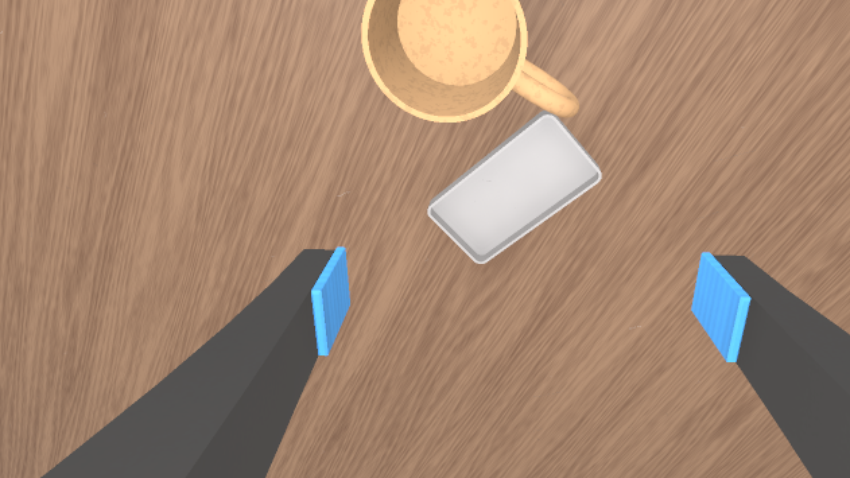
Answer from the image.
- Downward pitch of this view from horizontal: 58°
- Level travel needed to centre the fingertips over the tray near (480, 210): 64 millimetres
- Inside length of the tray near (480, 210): 95 millimetres
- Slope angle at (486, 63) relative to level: 0°
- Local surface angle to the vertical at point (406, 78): 2°
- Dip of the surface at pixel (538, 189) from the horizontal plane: 0°
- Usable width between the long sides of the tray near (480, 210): 50 millimetres
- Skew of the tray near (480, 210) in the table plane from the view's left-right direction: 44°
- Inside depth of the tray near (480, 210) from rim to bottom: 8 millimetres
